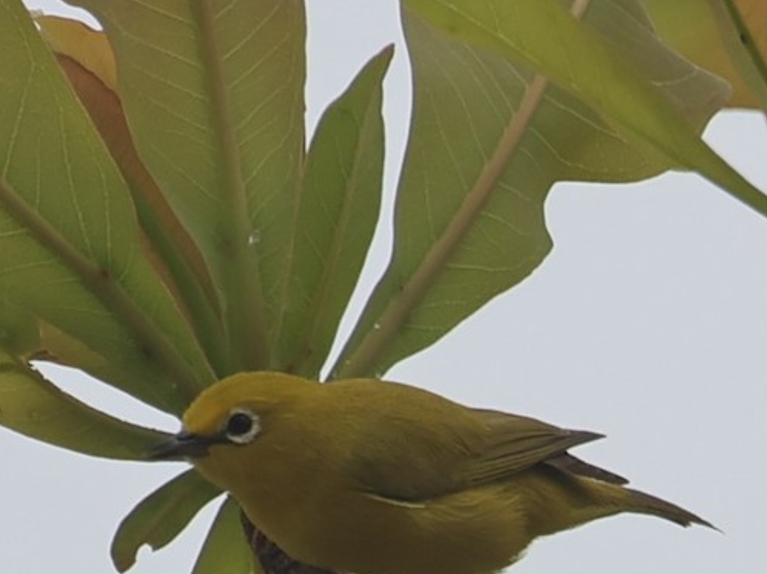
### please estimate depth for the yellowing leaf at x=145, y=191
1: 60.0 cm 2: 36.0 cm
1

